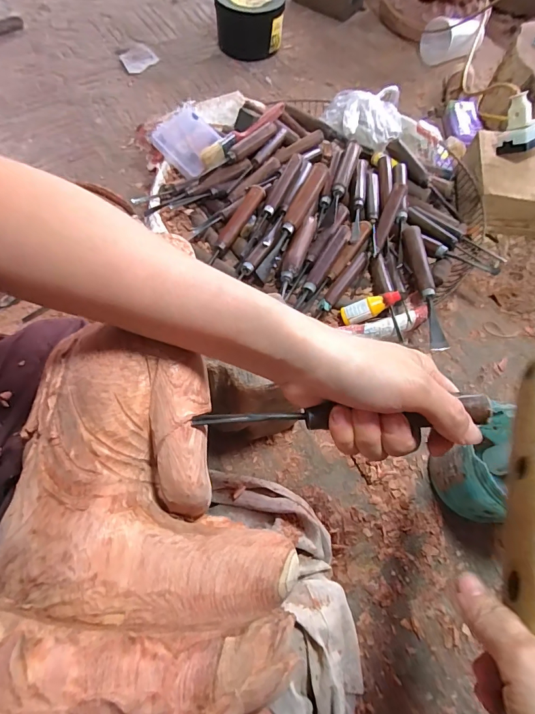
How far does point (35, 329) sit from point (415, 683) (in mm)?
514

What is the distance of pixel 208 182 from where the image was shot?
1.836 ft

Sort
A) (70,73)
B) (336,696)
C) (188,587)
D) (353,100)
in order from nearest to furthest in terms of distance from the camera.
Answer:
(188,587), (336,696), (353,100), (70,73)

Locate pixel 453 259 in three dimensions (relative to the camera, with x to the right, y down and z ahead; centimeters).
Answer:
(25.4, -13.3, 52.2)

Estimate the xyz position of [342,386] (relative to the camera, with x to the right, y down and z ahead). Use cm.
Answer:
(4.0, 1.6, 20.2)

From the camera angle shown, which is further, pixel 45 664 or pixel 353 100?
pixel 353 100

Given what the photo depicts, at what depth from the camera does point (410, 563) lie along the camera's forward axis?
409 mm

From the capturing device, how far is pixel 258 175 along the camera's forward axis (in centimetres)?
57.1

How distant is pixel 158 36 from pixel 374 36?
500 millimetres

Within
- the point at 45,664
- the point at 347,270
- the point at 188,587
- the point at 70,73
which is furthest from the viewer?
the point at 70,73

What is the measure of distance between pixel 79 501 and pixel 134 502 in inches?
1.14

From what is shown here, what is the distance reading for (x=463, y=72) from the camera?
732 mm

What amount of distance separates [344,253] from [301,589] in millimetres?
391

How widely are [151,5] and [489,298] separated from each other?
41.54 inches

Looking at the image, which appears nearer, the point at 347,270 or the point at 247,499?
the point at 247,499

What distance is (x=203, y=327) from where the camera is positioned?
0.211 m

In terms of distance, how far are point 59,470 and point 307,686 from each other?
0.264 metres

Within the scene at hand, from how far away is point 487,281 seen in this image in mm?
571

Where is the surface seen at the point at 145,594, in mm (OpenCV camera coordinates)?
(-64, 124, 200)

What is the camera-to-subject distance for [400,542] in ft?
1.373

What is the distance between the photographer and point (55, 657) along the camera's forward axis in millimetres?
169

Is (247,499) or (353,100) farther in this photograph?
(353,100)

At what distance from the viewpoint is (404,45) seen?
0.867 metres
